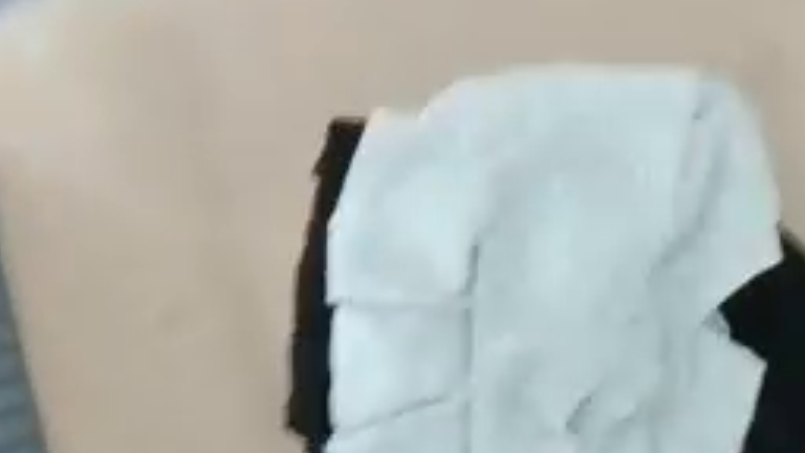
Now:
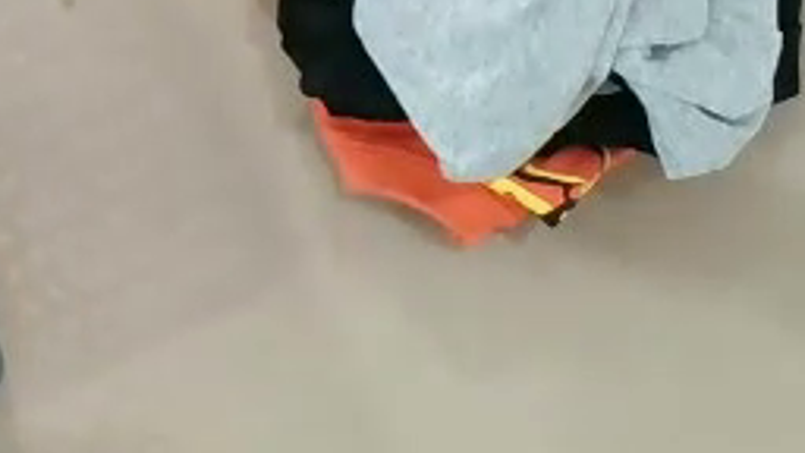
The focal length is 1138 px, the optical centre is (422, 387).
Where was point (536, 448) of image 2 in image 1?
out of view
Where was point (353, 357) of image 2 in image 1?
out of view
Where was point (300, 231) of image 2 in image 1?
out of view
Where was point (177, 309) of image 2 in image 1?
out of view
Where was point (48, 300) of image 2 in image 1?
out of view
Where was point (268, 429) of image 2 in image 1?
out of view
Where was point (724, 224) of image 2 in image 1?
out of view
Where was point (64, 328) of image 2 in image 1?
out of view
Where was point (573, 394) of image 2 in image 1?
out of view
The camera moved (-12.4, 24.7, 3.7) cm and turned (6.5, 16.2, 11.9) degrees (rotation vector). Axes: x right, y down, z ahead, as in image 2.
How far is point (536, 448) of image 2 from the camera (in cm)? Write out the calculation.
In image 1: out of view, so can't triangulate
Depth by eye ≈ 49.6 cm
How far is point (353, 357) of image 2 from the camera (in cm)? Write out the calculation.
In image 1: out of view, so can't triangulate
Depth by eye ≈ 48.8 cm
